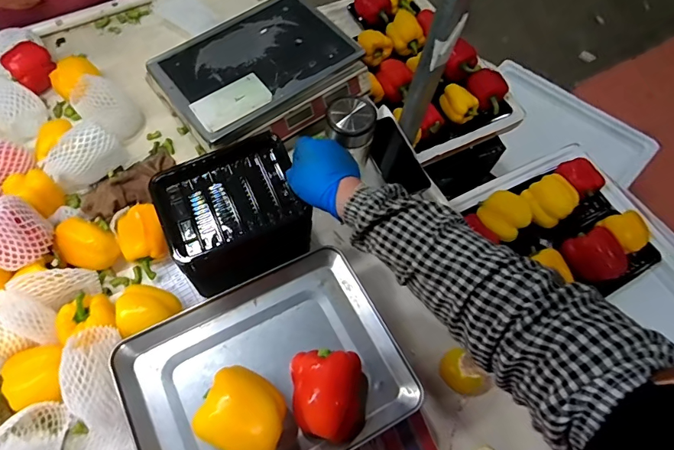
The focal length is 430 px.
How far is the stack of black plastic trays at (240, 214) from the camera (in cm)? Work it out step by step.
Edge pixels: (176, 264), (310, 206)
Actual span ≈ 22.1 cm
Span in pixels = √((310 − 176)² + (264 − 206)²) = 146 px
Depth = focal length × actual span ÷ span in pixels = 430 × 22.1 ÷ 146 = 65.1 cm
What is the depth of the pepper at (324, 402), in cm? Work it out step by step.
Edge pixels: (329, 349), (329, 442)
Actual span ≈ 10.8 cm
Span in pixels = 442 − 349 = 93 px
Depth = focal length × actual span ÷ span in pixels = 430 × 10.8 ÷ 93 = 49.9 cm
